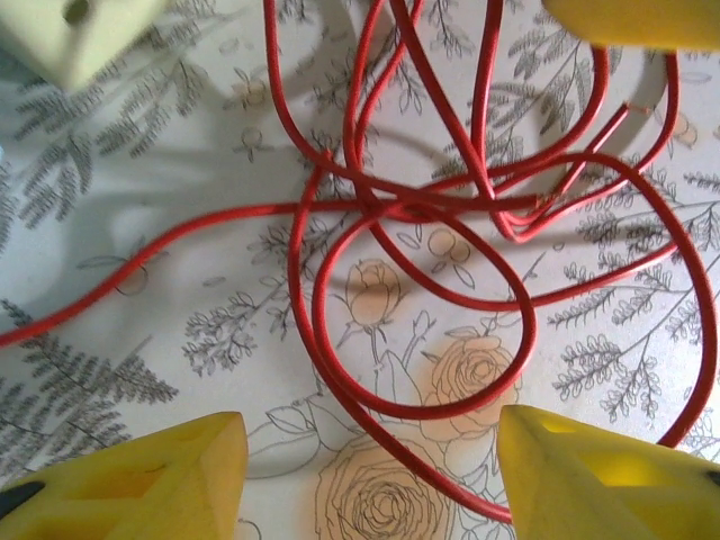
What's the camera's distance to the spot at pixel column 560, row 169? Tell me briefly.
The spot at pixel column 560, row 169 sits 5.6 in from the camera.

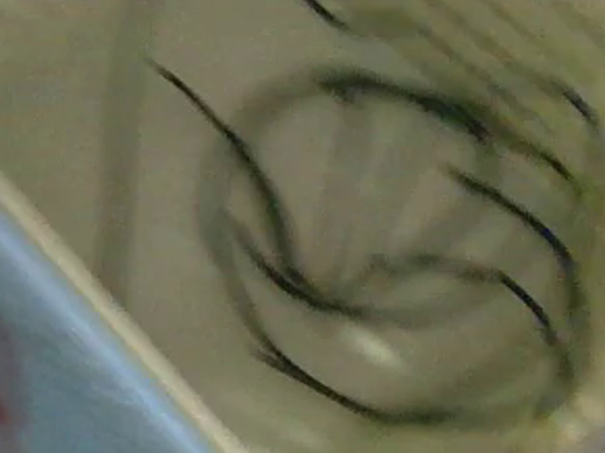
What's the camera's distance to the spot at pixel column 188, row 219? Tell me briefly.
The spot at pixel column 188, row 219 sits 12.9 in from the camera.

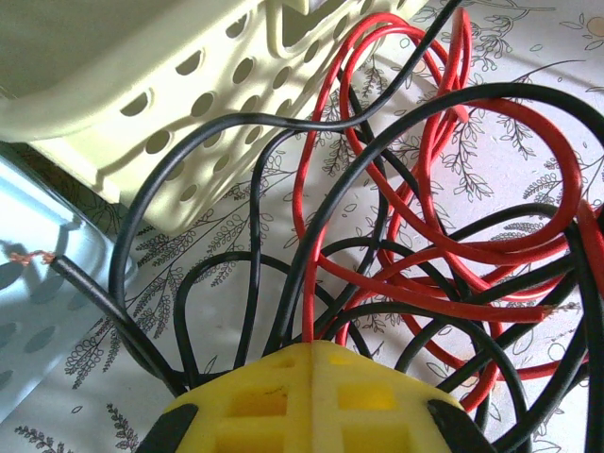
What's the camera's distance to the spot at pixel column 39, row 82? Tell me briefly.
The spot at pixel column 39, row 82 sits 6.2 in from the camera.

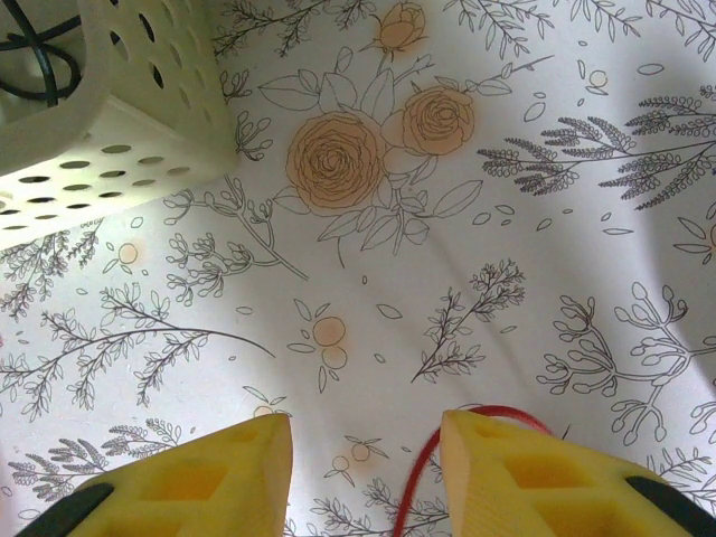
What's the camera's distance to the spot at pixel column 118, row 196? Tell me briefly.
The spot at pixel column 118, row 196 sits 6.4 in from the camera.

